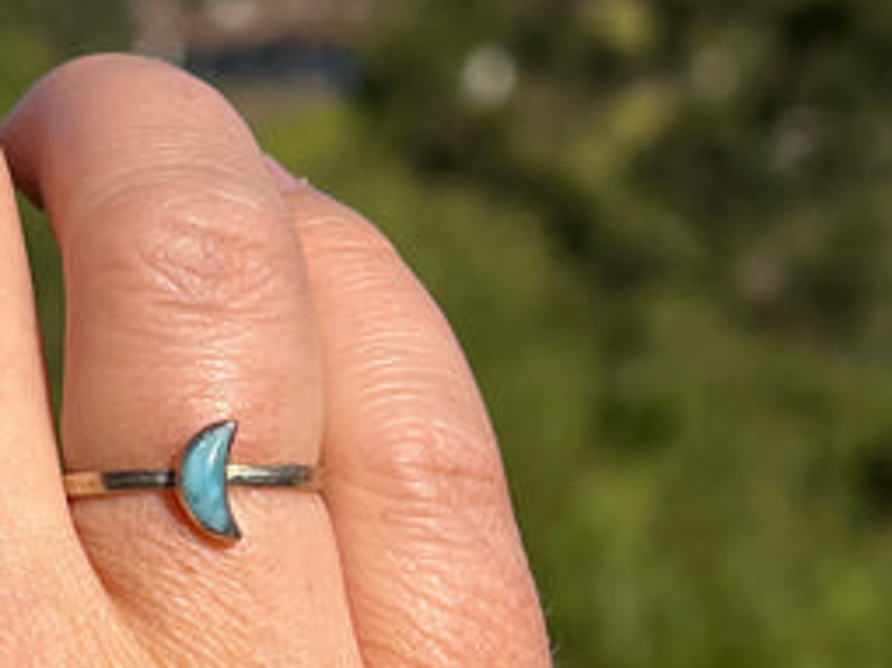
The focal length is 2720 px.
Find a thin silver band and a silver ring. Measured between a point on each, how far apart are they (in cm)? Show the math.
Thin silver band: pixel (169, 477), depth ~ 19.4 cm
Silver ring: pixel (197, 480), depth ~ 19.4 cm
Offset in the image plane ~ 0.2 cm
Depth offset = 19.4 - 19.4 = 0.0 cm
Straight-line distance = sqrt(offset in the image plane**2 + depth offset**2) = sqrt(0.2**2 + 0.0**2) = 0.2 cm
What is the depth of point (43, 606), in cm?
19.3
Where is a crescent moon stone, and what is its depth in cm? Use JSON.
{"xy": [208, 480], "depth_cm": 19.4}
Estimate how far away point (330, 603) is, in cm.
20.1
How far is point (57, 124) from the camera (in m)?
0.209
